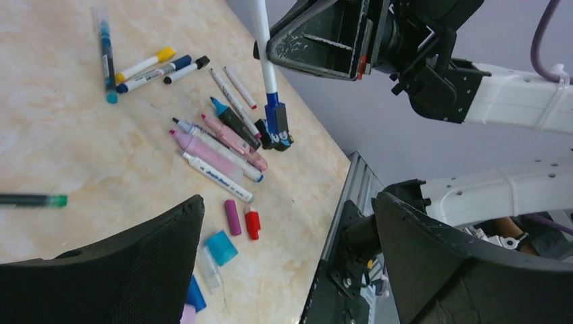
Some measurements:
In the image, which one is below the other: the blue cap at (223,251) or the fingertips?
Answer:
the blue cap at (223,251)
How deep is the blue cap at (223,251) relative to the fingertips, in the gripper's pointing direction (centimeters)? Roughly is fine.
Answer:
approx. 4 cm
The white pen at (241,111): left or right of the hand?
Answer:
left
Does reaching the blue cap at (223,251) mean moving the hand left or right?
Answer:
left
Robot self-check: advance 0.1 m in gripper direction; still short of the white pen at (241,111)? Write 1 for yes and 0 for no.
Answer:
1
